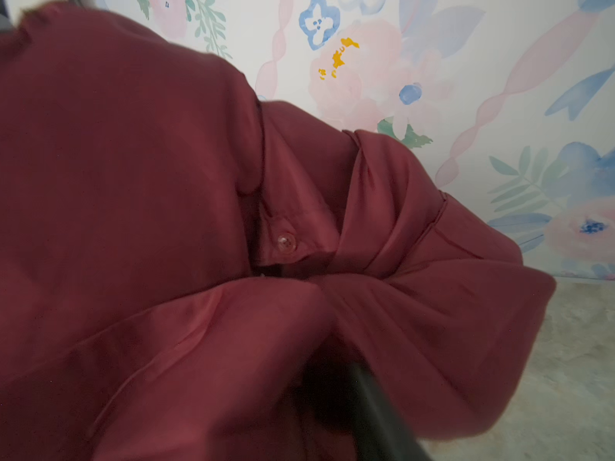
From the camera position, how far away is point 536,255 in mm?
472

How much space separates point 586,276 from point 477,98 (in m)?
0.35

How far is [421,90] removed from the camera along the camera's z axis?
1.270 feet

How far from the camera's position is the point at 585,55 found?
30.6cm

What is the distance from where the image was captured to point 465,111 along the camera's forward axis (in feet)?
1.26

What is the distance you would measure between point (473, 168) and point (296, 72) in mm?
327

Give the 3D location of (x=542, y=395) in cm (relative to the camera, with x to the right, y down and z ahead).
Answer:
(30.7, 20.4, 35.6)

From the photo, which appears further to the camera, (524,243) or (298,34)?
(524,243)

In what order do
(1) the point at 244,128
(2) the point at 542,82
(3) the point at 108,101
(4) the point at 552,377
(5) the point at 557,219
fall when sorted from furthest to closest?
1. (5) the point at 557,219
2. (4) the point at 552,377
3. (2) the point at 542,82
4. (1) the point at 244,128
5. (3) the point at 108,101

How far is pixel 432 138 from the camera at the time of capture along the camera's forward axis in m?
0.42

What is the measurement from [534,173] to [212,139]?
1.557ft

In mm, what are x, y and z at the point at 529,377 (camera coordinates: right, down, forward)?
(307, 190, 374)

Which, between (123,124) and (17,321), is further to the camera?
(123,124)

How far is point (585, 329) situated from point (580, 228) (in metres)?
0.14

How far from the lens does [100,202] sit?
0.07 metres

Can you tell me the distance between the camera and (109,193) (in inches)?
3.01

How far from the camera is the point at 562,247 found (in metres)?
0.45
